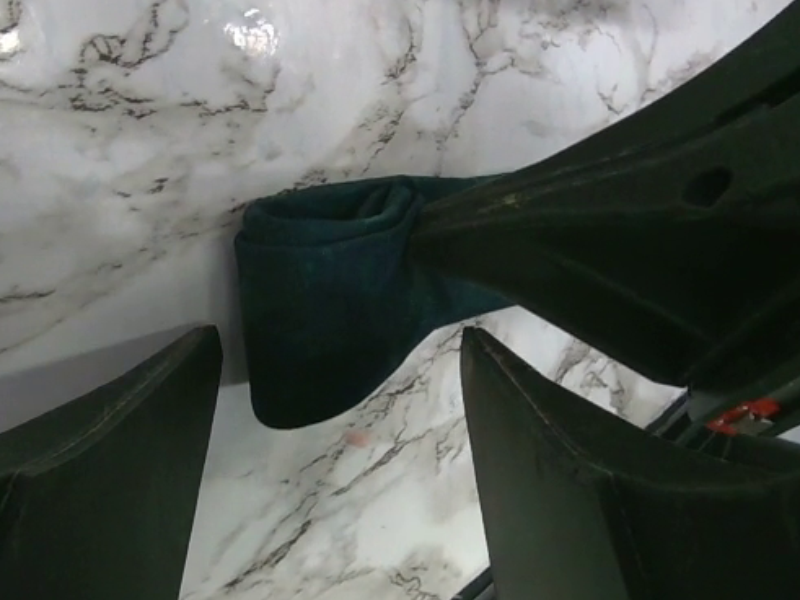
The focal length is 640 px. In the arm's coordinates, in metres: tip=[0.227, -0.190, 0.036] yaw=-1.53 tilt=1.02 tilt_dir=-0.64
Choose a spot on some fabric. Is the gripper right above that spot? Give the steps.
Fabric: at (338, 307)
Spot straight below the gripper: (335, 342)
Gap right in the picture ≈ 0.000 m
Gap up in the picture ≈ 0.009 m
Picture right, in the arm's axes = (cos(yaw), sin(yaw)) = (cos(-1.53), sin(-1.53)) = (0.041, -0.999)
Picture up, in the arm's axes = (-sin(yaw), cos(yaw)) = (0.999, 0.041)
Move = gap right × picture right + gap up × picture up = 0.000 × (0.041, -0.999) + 0.009 × (0.999, 0.041) = (0.009, 0.000) m
New position = tip + move = (0.227, -0.190) + (0.009, 0.000) = (0.236, -0.190) m
Distance to move = √(0.009² + 0.000²) = 0.009 m
Lined up (within 0.02 m)? 0.009 < 0.02, so yes
